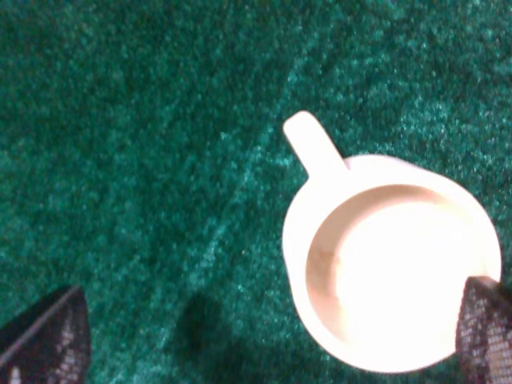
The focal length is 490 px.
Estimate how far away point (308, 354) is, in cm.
17.4
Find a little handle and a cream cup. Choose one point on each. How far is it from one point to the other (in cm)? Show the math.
Little handle: at (314, 146), depth: about 13.0 cm
Cream cup: at (392, 272), depth: about 15.9 cm
Gap across the image: about 4.8 cm
Depth gap = 15.9 - 13.0 = 2.9 cm
Total distance = sqrt(gap across the image^2 + depth gap^2) = sqrt(4.8^2 + 2.9^2) = 5.6 cm
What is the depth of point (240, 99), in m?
0.158
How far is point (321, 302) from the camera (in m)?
0.139
